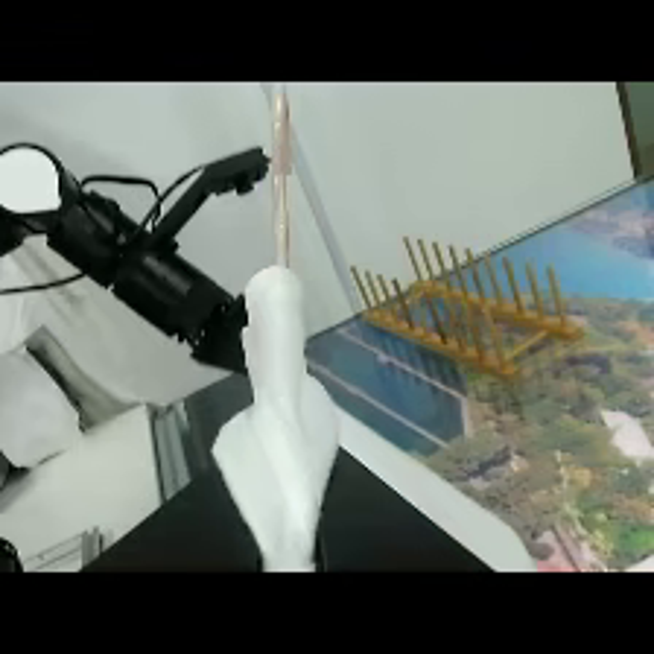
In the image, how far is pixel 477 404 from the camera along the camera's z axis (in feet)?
2.853

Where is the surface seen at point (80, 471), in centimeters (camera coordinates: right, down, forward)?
(-33.9, 18.2, 111.6)

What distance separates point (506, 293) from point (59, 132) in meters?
0.797

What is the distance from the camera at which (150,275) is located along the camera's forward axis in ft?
2.183

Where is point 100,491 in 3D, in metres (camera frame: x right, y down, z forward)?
(-0.280, 0.198, 1.025)

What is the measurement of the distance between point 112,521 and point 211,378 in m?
0.437

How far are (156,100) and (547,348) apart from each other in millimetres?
745

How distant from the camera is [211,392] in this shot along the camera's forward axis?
119.1cm

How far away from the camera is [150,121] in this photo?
1141 millimetres

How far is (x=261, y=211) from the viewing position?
1229mm

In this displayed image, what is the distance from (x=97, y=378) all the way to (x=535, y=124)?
0.973 meters

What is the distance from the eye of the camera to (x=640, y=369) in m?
0.796

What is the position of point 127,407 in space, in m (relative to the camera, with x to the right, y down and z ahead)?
(-0.306, 0.088, 1.307)

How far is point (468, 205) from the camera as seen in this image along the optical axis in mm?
1314

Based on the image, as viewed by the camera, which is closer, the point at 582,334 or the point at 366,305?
the point at 582,334

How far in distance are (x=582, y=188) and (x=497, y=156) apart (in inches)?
7.68

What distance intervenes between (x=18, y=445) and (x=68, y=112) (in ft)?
1.925

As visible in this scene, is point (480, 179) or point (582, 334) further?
point (480, 179)

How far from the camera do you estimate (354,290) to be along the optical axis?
1.327 metres

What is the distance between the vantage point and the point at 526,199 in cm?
132.7

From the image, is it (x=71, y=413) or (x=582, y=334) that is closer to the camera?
(x=582, y=334)
